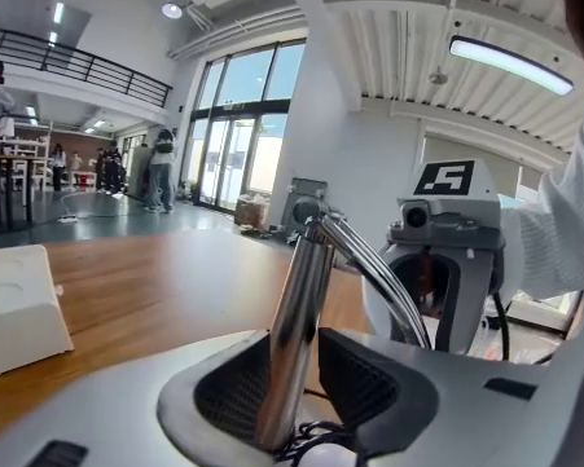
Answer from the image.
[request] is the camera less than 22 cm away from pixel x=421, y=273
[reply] Yes
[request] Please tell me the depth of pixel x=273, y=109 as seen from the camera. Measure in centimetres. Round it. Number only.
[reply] 391
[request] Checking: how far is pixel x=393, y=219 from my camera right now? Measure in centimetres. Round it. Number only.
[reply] 284
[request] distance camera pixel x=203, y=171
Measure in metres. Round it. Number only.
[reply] 4.91
